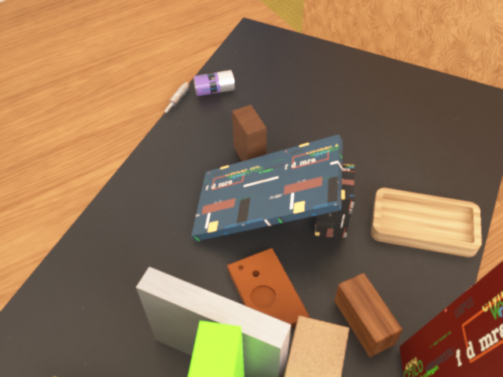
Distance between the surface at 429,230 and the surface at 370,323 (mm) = 147 mm
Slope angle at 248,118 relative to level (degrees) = 0°
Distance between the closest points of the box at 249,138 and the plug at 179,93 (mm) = 103 mm
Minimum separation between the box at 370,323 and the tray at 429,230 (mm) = 64 mm
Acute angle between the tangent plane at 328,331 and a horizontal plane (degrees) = 0°
